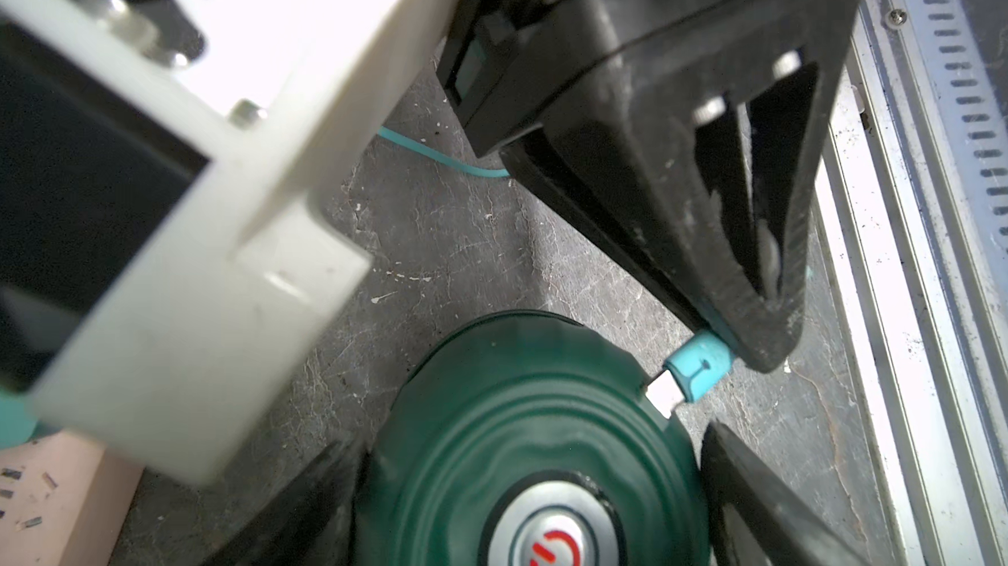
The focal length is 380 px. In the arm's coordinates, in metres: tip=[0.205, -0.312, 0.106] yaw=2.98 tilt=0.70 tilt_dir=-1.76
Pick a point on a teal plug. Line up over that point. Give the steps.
Teal plug: at (698, 363)
Where the gripper would land: (533, 453)
Gap right in the image ≈ 0.038 m
Gap up in the image ≈ 0.020 m
Image right, in the arm's axes = (cos(yaw), sin(yaw)) = (cos(2.98), sin(2.98)) = (-0.987, 0.161)
Image up, in the arm's axes = (-sin(yaw), cos(yaw)) = (-0.161, -0.987)
Move = gap right × image right + gap up × image up = 0.038 × (-0.987, 0.161) + 0.020 × (-0.161, -0.987) = (-0.041, -0.014) m
Target = tip + move = (0.205, -0.312) + (-0.041, -0.014) = (0.164, -0.326) m
Distance to move = √((-0.041)² + (-0.014)²) = 0.043 m
Lined up before the move (within 0.02 m)? 0.043 ≥ 0.02, so no
